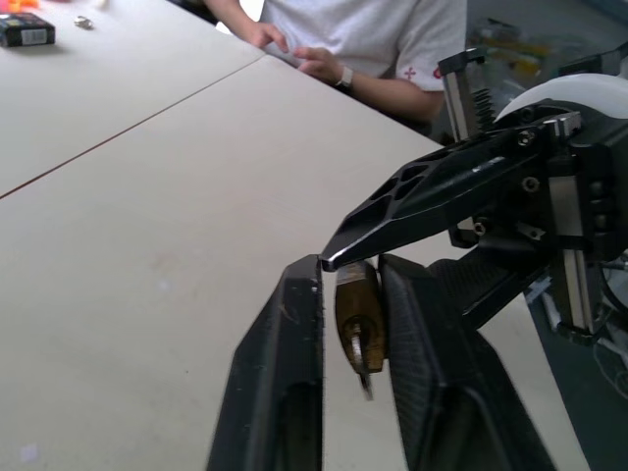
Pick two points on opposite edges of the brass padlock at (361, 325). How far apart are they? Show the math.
Physical span ≈ 2.5 cm
Edges: (351, 265), (369, 373)
Span in the image = sqrt((369 - 351)^2 + (373 - 265)^2) = 109 px
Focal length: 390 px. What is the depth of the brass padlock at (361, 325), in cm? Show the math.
Distance from the camera = focal length * physical span / span in the image = 390 * 2.5 / 109 = 8.9 cm
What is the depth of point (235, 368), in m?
0.06
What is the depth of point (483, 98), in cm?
14.0
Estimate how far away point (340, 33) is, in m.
0.78
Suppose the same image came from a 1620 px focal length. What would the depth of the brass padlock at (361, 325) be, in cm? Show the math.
Distance from the camera = focal length * physical span / span in the image = 1620 * 2.5 / 109 = 37.2 cm
